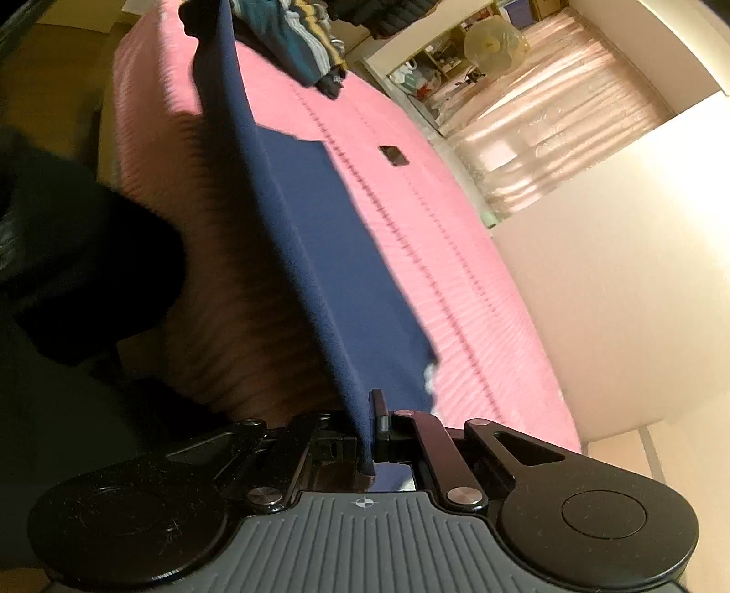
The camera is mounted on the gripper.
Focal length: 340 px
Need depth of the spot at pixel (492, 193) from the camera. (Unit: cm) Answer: 204.0 cm
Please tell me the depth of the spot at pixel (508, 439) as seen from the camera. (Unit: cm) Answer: 8.1 cm
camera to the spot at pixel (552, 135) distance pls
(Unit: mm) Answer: 1795 mm
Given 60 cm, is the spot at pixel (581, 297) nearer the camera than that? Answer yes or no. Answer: No
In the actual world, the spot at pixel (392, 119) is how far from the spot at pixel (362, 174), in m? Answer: 0.708 m
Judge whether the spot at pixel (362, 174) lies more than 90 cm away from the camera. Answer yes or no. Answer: No
